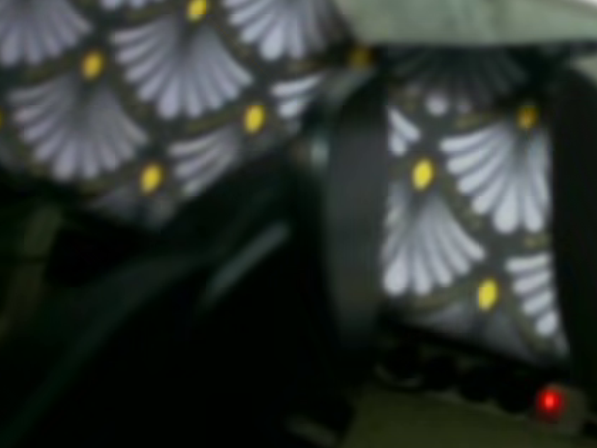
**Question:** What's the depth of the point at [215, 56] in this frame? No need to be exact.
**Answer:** roughly 18 centimeters

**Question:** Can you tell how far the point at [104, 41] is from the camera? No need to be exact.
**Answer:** roughly 19 centimeters

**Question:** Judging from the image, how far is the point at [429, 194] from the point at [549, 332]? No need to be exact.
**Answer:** roughly 4 centimeters

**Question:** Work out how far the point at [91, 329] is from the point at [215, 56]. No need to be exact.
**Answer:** roughly 12 centimeters

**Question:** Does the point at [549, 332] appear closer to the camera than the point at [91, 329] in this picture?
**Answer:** no

